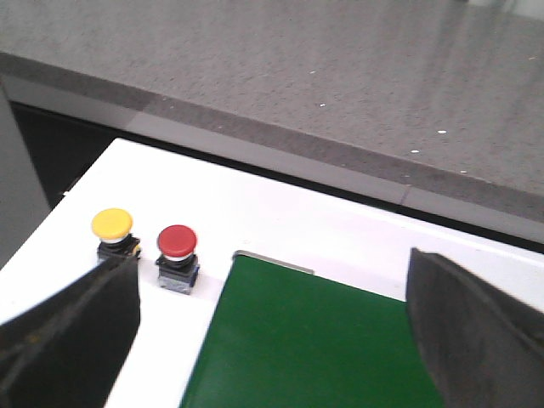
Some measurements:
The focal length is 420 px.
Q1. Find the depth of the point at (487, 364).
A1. Approx. 7.7 centimetres.

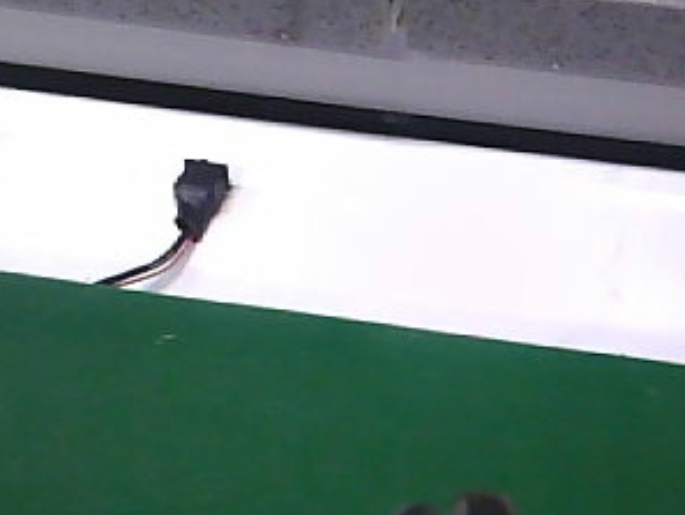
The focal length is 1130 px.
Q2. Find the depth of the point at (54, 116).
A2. Approx. 58.3 centimetres.

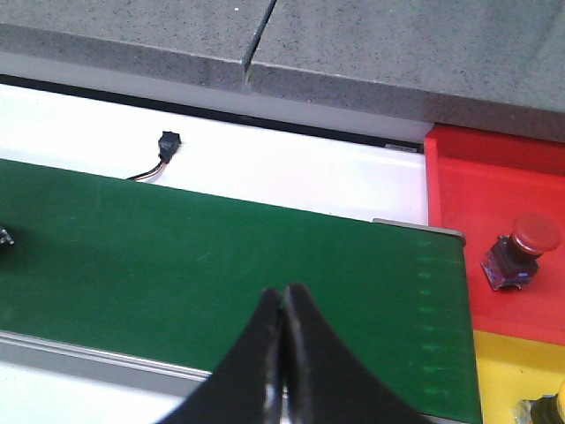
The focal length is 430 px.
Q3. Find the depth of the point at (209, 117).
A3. Approx. 55.4 centimetres.

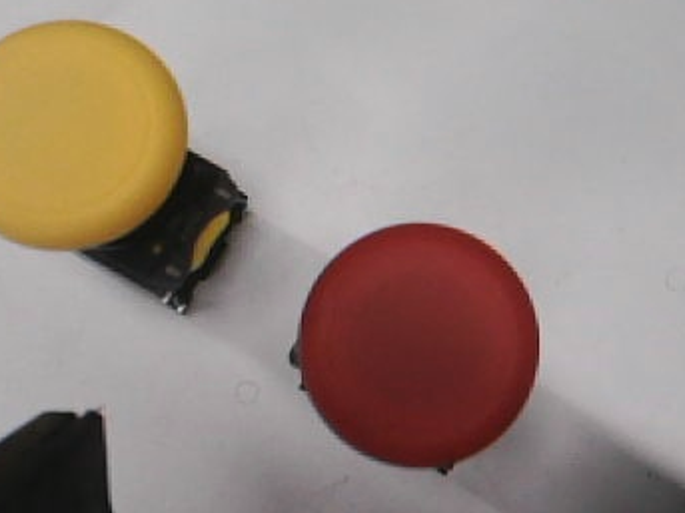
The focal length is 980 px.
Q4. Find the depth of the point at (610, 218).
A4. Approx. 23.3 centimetres.

